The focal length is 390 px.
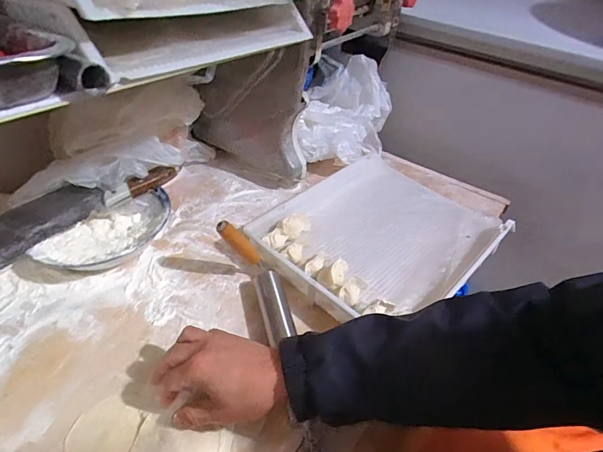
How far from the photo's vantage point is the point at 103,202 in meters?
0.583

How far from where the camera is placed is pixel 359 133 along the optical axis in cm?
79.9

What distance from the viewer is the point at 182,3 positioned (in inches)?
14.47

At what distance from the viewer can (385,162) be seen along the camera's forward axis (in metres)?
0.836

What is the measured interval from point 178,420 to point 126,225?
1.158ft

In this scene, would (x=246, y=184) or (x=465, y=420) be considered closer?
(x=465, y=420)

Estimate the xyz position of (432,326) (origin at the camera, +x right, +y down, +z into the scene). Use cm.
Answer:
(12.1, 9.3, 36.4)

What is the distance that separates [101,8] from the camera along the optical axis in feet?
0.989

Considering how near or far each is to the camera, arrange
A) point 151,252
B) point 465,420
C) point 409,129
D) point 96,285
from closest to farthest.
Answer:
point 465,420 < point 96,285 < point 151,252 < point 409,129

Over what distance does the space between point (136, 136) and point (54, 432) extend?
39.7cm

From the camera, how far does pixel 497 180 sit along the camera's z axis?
2.726 feet

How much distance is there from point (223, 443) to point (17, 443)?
208 millimetres

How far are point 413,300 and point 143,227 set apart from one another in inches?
16.67

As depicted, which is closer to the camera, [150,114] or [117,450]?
[117,450]

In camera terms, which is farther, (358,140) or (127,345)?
(358,140)

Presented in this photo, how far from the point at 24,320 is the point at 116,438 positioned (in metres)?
0.215

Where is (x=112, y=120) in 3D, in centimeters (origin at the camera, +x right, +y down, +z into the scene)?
(-28.7, -16.1, 59.8)

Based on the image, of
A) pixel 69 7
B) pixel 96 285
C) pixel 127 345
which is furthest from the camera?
pixel 96 285

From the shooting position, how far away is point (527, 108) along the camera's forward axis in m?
0.758

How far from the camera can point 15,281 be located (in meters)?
0.541

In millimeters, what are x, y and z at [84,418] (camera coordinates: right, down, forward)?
(-233, 206, 420)

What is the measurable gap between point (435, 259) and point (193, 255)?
381 mm

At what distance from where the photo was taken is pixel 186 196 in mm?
729
